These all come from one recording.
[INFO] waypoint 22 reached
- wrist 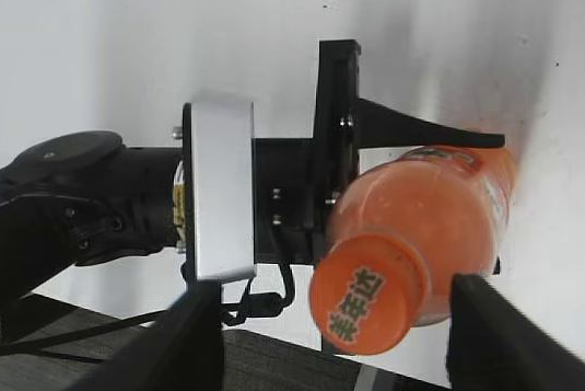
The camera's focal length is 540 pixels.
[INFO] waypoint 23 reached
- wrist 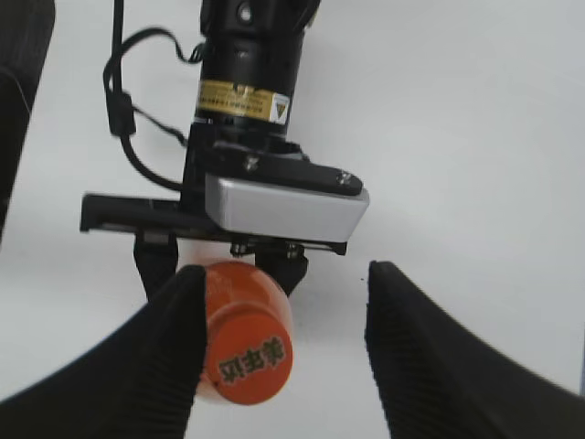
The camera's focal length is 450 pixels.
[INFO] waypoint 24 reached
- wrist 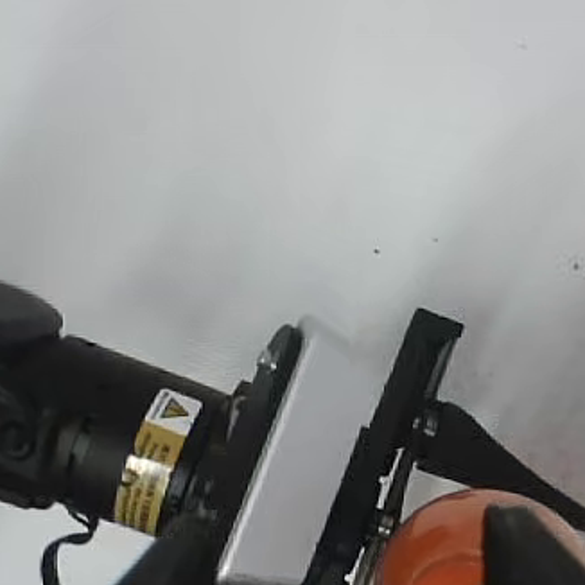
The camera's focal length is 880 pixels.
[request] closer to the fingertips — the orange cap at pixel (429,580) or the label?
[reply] The orange cap
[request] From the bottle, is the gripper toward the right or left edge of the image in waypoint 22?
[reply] Left
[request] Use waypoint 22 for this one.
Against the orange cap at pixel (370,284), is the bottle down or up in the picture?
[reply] Up
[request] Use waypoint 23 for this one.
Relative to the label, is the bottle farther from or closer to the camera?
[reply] Closer
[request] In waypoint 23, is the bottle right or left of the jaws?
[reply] Left
